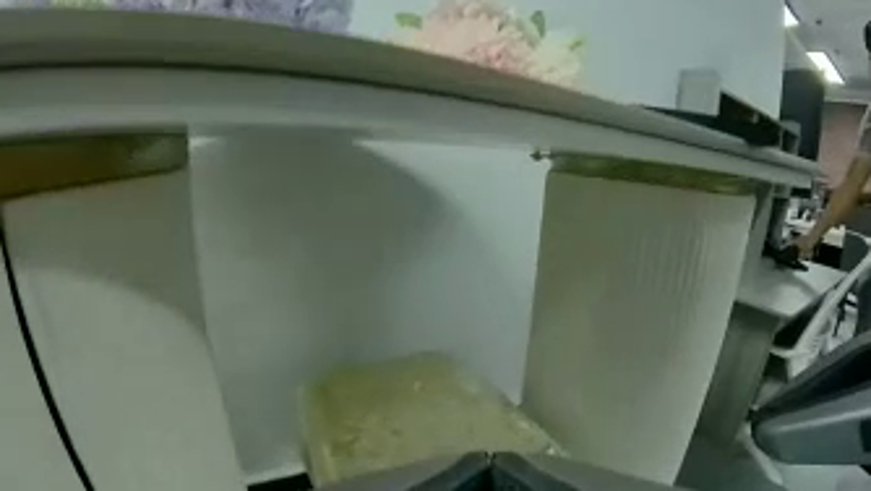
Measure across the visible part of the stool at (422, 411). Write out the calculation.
Real span ≈ 25.2 cm
Opposite edges: (305, 428), (509, 400)
Span in pixels = √((509 - 305)² + (428 - 400)²) = 206 px
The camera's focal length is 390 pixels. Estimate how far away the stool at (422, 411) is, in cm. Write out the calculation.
Depth = focal length × real span / span in pixels = 390 × 25.2 / 206 = 47.7 cm
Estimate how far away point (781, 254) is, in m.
1.382
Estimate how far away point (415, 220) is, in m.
0.712
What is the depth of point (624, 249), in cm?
41.7
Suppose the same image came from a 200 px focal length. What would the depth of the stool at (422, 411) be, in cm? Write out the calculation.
Depth = focal length × real span / span in pixels = 200 × 25.2 / 206 = 24.5 cm
